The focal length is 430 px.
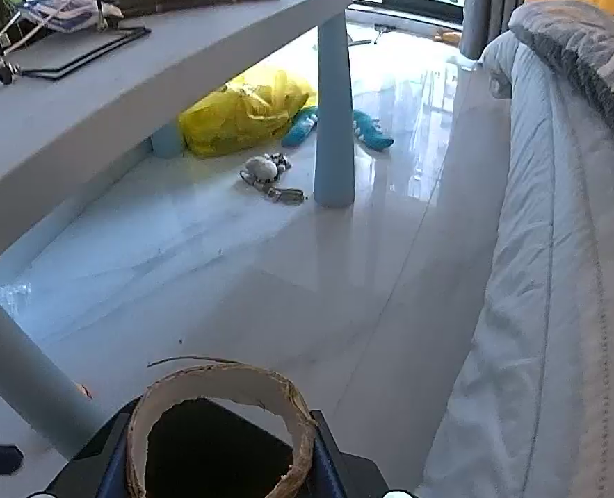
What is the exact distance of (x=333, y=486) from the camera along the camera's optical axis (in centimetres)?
8.1

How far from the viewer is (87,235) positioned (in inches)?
32.94

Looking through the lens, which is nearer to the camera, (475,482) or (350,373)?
(475,482)

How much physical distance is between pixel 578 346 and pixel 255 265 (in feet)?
2.071

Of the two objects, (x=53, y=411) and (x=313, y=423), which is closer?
(x=313, y=423)

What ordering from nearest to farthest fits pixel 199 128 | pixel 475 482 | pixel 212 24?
pixel 475 482
pixel 212 24
pixel 199 128

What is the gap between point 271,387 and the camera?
0.364 feet

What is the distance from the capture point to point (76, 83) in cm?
30.6

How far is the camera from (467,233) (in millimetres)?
838

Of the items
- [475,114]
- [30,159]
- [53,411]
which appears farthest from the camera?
[475,114]

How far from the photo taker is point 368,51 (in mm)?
1577

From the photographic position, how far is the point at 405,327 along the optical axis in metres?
0.677

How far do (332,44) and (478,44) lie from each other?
122.2cm

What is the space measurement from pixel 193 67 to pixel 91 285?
55.6 centimetres

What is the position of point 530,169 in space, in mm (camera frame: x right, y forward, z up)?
(270, 455, 102)

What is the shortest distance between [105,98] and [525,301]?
0.337m

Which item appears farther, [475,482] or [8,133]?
[8,133]

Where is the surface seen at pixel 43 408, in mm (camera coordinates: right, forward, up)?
(-227, 302, -137)

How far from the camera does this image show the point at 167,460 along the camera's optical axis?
1.175ft

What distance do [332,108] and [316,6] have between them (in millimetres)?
259

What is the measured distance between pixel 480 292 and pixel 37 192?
27.68 inches

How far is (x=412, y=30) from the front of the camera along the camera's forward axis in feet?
6.005

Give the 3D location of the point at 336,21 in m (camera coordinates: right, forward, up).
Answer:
(0.064, 0.629, 0.372)
